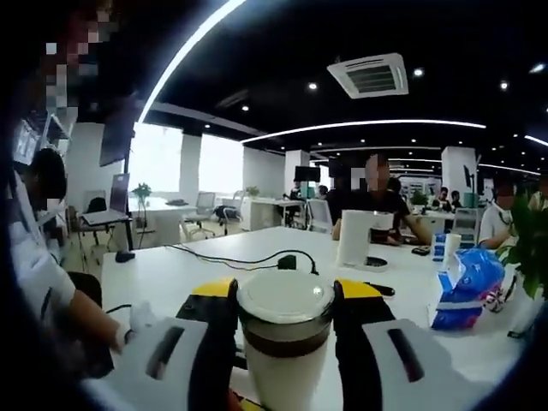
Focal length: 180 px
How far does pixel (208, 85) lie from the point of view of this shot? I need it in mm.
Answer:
About 2756 millimetres
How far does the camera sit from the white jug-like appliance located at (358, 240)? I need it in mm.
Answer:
About 626 millimetres
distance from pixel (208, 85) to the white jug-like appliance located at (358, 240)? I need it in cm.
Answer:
About 362.2 centimetres
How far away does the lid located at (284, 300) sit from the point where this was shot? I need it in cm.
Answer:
About 8.7 centimetres
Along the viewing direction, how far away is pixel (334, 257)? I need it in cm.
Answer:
About 74.1 centimetres
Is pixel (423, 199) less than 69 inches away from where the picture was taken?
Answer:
No
